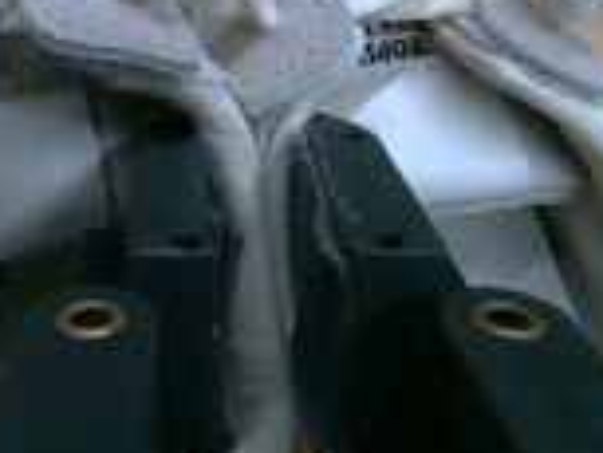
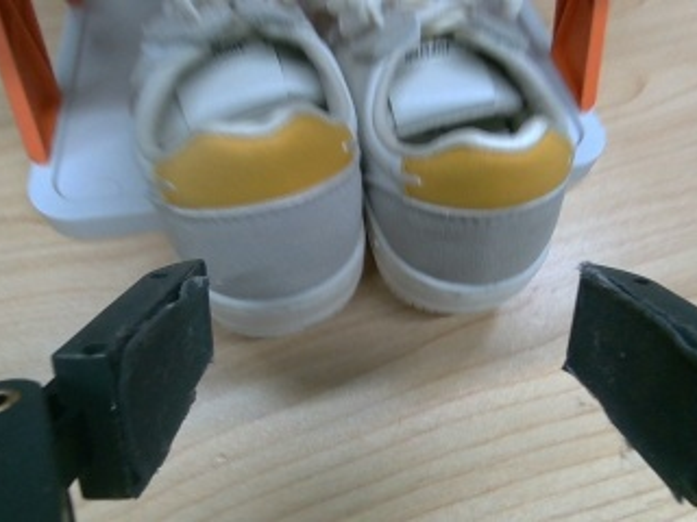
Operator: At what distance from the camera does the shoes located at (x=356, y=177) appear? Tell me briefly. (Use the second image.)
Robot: Looks like 125 mm.
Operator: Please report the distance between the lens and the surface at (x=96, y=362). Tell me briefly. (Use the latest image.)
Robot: Maybe 63 mm.
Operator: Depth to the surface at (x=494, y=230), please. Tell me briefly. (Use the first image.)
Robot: Roughly 127 mm from the viewpoint.
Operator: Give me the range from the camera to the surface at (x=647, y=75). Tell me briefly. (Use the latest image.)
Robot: Close to 247 mm.
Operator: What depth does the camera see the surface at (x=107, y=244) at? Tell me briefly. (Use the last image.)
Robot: It's about 187 mm away.
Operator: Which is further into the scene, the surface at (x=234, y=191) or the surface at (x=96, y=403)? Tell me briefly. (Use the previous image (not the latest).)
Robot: Probably the surface at (x=234, y=191).
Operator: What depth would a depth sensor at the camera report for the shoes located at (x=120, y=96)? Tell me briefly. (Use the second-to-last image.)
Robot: The depth is 94 mm.
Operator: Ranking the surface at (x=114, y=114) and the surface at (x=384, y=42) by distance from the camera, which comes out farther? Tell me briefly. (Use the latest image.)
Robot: The surface at (x=114, y=114) is more distant.
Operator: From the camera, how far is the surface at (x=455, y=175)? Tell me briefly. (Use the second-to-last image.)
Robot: The surface at (x=455, y=175) sits about 109 mm away.
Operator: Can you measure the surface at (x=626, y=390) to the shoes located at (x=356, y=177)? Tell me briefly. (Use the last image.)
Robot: ~78 mm
